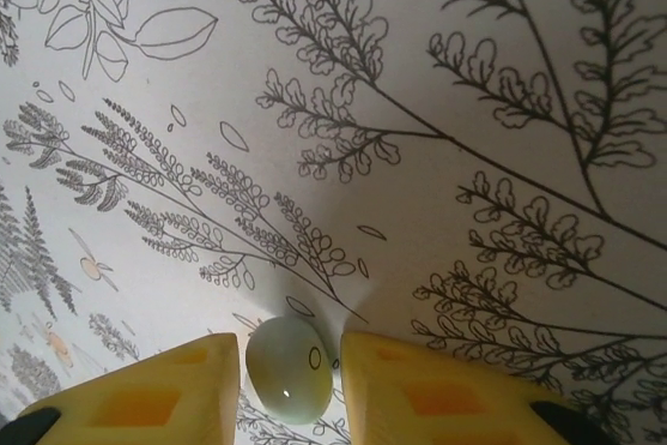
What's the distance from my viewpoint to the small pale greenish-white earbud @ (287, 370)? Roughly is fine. I'd say 9 centimeters.
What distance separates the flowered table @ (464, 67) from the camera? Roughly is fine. Close to 6 centimeters.
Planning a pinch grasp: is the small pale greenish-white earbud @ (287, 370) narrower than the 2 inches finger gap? Yes
